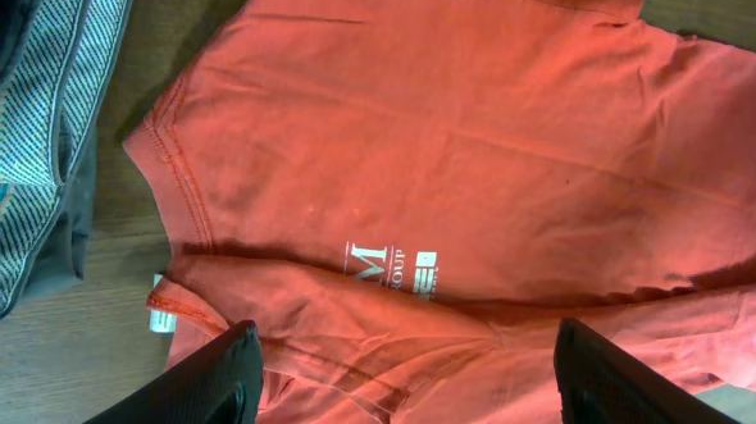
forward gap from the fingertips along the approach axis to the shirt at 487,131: 0.207 metres
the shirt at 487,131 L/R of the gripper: Right
